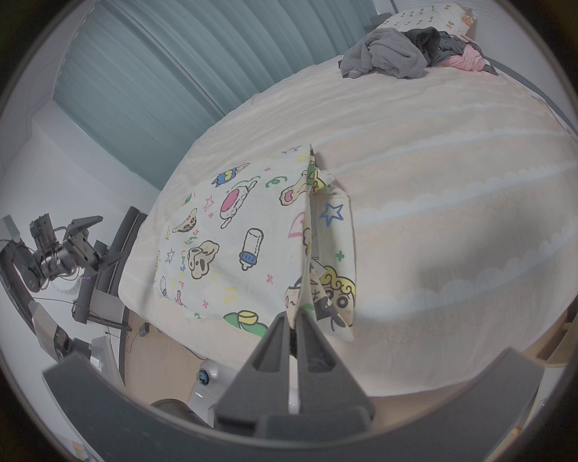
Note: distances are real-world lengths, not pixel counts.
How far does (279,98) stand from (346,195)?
0.586 m

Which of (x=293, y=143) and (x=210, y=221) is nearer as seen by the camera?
(x=210, y=221)

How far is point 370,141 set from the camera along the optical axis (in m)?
0.171

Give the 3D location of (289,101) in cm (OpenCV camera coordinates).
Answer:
(0.3, -40.9, 40.4)

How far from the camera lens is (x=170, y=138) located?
52.79 inches

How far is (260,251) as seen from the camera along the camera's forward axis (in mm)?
118

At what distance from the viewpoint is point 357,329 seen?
0.093 metres

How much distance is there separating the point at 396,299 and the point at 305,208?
0.092 metres

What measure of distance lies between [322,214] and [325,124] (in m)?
0.194

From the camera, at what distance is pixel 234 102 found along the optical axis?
116.8 centimetres

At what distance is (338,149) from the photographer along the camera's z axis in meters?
0.192

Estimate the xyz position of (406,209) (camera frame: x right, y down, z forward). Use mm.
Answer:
(101, -19, 113)

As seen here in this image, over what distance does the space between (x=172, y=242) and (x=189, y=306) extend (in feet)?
0.321

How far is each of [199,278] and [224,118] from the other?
53.64 inches

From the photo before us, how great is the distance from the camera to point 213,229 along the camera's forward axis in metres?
0.158

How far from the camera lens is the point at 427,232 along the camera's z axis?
97 mm

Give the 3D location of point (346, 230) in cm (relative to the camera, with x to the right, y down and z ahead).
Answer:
(5.0, -0.1, 13.0)

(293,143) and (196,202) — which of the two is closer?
(196,202)

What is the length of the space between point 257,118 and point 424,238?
22.98 inches

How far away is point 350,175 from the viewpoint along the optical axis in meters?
0.160

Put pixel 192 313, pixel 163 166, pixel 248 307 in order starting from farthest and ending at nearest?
pixel 163 166 > pixel 192 313 > pixel 248 307

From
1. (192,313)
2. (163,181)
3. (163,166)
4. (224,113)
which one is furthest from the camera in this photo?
(163,181)

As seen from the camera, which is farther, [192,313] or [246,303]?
[192,313]
